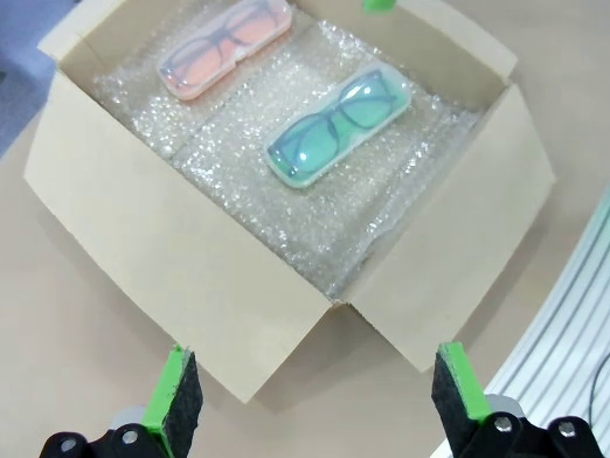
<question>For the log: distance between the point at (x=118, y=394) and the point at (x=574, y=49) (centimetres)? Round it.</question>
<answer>69</answer>
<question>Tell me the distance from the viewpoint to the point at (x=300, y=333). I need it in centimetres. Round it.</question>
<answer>30</answer>
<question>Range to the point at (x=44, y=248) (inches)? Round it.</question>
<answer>16</answer>
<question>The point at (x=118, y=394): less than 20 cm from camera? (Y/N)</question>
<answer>N</answer>
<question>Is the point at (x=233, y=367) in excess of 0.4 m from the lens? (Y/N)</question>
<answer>N</answer>
